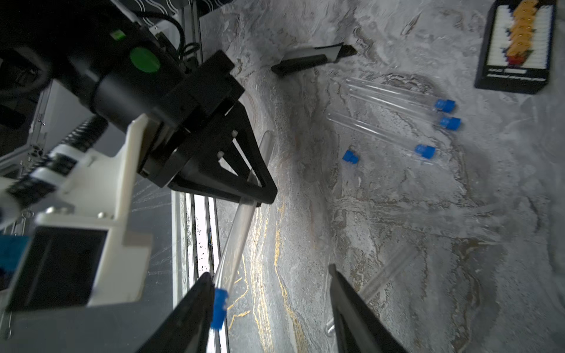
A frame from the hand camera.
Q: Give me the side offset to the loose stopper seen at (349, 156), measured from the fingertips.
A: 4 in to the right.
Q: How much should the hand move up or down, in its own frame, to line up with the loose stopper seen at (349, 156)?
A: 1 in down.
